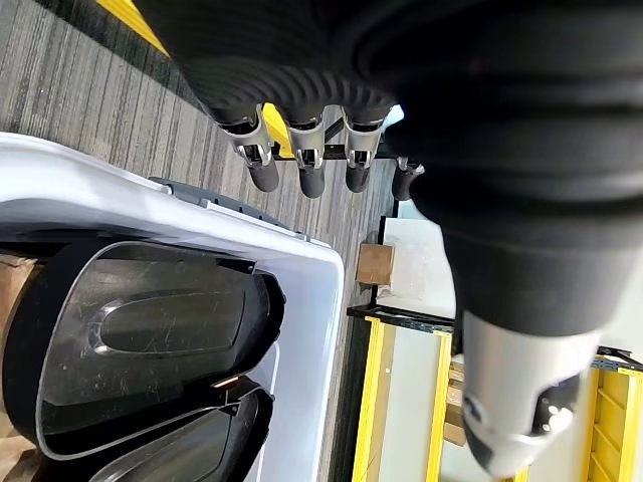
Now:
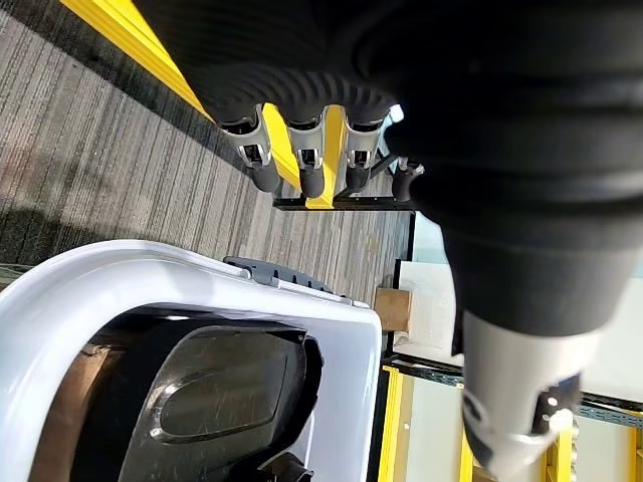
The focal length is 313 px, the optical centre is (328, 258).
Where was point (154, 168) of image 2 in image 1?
[109, 108]
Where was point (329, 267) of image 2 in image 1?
[310, 221]
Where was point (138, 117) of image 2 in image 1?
[86, 52]
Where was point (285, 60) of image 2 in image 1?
on the gripper
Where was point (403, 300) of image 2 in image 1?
[386, 255]
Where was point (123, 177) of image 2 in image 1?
[75, 118]
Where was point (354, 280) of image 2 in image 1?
[337, 235]
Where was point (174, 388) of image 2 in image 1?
[113, 306]
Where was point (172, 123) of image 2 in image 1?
[125, 58]
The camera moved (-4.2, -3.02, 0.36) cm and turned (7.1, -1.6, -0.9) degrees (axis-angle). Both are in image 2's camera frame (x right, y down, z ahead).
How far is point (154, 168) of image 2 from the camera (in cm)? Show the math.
Same point in image 1: (109, 108)
Lens distortion: small
Without the rotation = (109, 108) rotated by (-7.1, 1.6, 0.9) degrees = (134, 152)
Disparity in x = 134 - 154 = -20 px
Pixels from centre = 134 - 328 = -194 px
Depth = (focal length * move right - pixels from centre * move ahead) / disparity = (313 * (-4.2) - (-194) * 0.36) / (-20) = (-1314.6 - (-69.84)) / (-20) = -1244.76 / (-20) = 62.2 cm
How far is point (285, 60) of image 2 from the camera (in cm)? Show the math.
Same point in image 1: it moves with the camera, so can't triangulate
Estimated depth ≈ 7.0 cm
